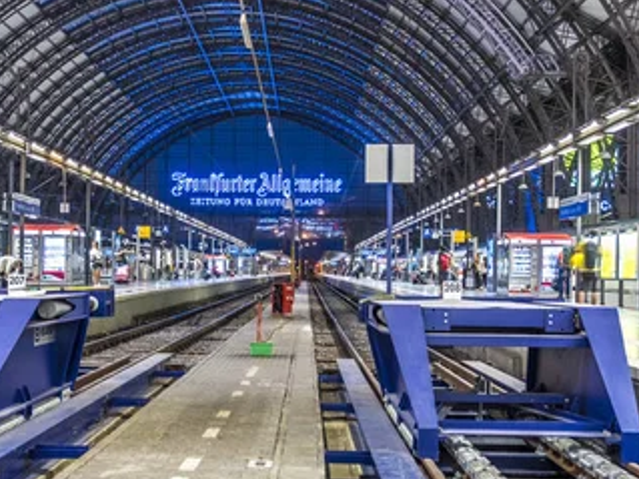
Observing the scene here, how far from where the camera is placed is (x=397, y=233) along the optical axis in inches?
2854

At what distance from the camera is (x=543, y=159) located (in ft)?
87.2

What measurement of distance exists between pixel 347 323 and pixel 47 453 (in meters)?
22.5

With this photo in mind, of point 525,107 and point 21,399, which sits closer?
point 21,399

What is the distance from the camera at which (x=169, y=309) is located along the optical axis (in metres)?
34.5

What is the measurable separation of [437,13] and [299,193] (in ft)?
92.9

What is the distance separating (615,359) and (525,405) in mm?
1943

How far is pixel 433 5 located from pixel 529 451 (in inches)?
1292

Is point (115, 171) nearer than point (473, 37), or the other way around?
point (473, 37)

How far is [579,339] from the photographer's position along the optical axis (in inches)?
244

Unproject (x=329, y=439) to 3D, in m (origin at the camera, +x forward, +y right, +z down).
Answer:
(8.46, 0.10, 2.11)

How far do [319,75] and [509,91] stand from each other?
2066 cm

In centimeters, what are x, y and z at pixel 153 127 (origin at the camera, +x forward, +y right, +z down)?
(6686, -1388, -933)

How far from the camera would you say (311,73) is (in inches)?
2197

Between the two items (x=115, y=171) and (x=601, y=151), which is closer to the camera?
(x=601, y=151)

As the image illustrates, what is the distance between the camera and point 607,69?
3047 cm

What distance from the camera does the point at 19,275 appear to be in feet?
25.8

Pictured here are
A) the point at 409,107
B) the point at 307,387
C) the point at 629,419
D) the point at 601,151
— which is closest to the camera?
the point at 629,419

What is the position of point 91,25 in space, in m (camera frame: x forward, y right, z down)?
(43.29, -12.35, -11.56)

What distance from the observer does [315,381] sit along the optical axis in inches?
432

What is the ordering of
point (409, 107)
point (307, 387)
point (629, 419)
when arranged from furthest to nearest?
point (409, 107) > point (307, 387) > point (629, 419)

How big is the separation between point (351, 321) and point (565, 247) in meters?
8.06

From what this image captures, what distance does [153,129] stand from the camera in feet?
221
